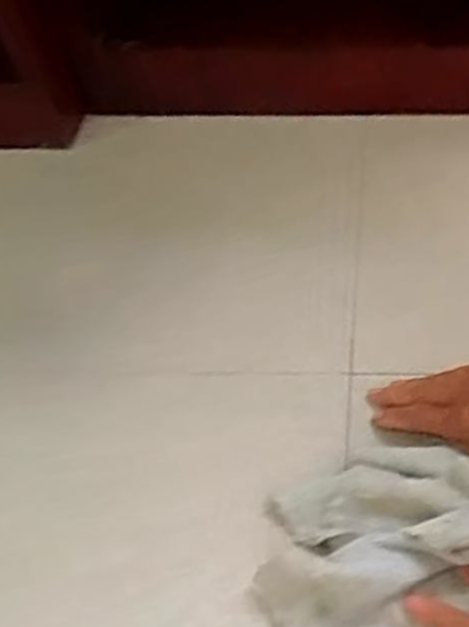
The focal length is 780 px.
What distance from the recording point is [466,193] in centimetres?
89.5

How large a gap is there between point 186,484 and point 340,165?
450 mm

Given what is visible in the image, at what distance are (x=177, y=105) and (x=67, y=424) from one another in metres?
0.457

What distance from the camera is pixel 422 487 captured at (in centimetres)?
50.7

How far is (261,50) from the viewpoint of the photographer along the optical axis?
0.875 m

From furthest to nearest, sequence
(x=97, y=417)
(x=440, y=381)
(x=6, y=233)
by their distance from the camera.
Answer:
(x=6, y=233) → (x=97, y=417) → (x=440, y=381)

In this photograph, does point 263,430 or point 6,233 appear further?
point 6,233

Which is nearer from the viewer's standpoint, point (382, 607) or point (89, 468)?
point (382, 607)

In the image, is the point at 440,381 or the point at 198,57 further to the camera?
the point at 198,57

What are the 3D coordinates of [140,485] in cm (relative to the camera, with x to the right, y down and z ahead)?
(-6.8, 12.8, 59.0)

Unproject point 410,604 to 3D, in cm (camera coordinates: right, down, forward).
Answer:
(11.3, 18.7, 48.4)

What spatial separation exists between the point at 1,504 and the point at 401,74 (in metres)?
0.576

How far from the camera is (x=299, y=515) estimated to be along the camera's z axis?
21.34 inches

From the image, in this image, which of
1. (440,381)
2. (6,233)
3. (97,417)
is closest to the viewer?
(440,381)

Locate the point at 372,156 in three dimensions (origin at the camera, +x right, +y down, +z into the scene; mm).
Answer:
(158, -177, 885)

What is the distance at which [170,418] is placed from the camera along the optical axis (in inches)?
24.51

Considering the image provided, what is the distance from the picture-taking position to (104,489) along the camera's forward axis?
590mm

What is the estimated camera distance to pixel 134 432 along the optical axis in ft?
2.022

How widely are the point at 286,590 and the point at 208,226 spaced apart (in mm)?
473

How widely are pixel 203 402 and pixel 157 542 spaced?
4.65 inches

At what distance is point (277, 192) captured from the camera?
0.898 meters

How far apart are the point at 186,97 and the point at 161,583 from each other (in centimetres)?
57.8

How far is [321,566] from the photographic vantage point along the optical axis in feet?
1.586
